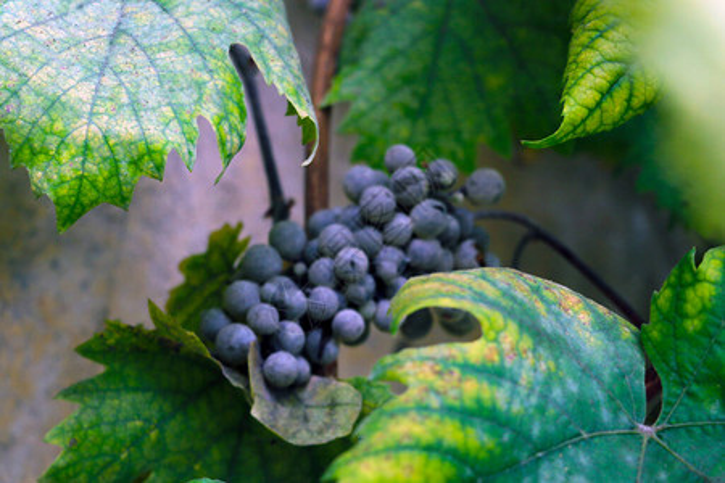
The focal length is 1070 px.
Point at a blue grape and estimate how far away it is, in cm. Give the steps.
Pixel: (361, 181)
Opposite edges: (343, 189), (384, 173)
Apparent size = √((384 - 343)² + (189 - 173)²) = 44 px
Real size ≈ 1.4 cm
Distance = focal length · real size / apparent size = 1070 · 1.4 / 44 = 34.0 cm
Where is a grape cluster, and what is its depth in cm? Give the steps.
Pixel: (352, 268)
Opposite edges: (216, 355), (497, 174)
Apparent size = √((497 - 216)² + (355 - 174)²) = 334 px
Real size ≈ 10.7 cm
Distance = focal length · real size / apparent size = 1070 · 10.7 / 334 = 34.3 cm
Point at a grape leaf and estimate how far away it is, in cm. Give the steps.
Pixel: (305, 406)
Opposite edges: (252, 392), (355, 421)
Apparent size = √((355 - 252)² + (421 - 392)²) = 107 px
Real size ≈ 3.3 cm
Distance = focal length · real size / apparent size = 1070 · 3.3 / 107 = 33.0 cm
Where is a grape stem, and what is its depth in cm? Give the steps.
Pixel: (261, 134)
Opposite edges: (237, 44), (282, 219)
Apparent size = √((282 - 237)² + (219 - 44)²) = 181 px
Real size ≈ 6.9 cm
Distance = focal length · real size / apparent size = 1070 · 6.9 / 181 = 40.8 cm
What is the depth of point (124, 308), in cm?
43.7
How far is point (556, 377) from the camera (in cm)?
28.1
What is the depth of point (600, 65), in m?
0.302
